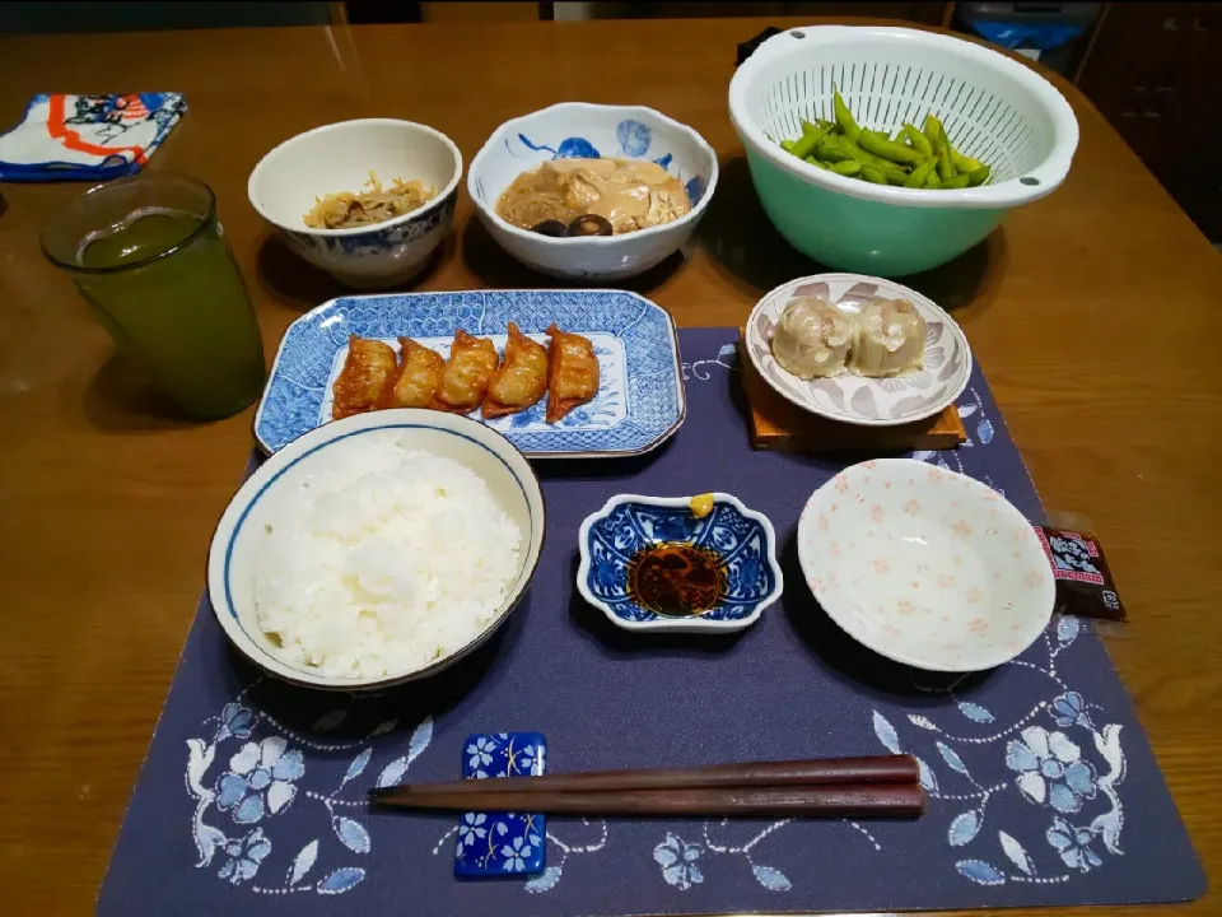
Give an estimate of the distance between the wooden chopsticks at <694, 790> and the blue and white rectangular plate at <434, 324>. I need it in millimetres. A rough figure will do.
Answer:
298 millimetres
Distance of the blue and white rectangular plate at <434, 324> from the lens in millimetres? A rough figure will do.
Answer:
516 millimetres
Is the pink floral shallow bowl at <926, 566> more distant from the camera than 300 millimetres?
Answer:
Yes
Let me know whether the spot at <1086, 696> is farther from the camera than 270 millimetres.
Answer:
Yes
